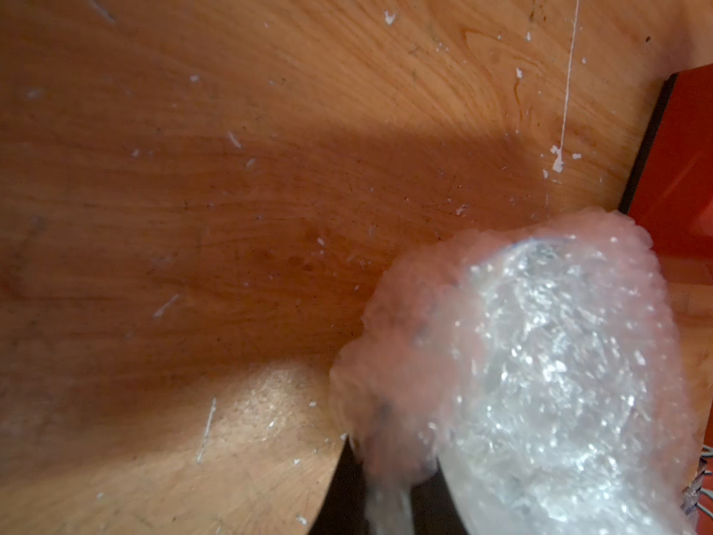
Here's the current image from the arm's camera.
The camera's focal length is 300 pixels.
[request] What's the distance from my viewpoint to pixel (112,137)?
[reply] About 8.6 cm.
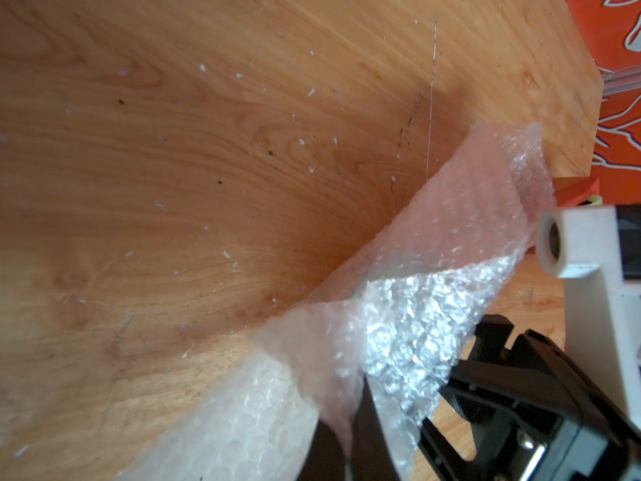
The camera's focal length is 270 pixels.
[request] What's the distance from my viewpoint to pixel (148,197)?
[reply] About 14.0 cm.
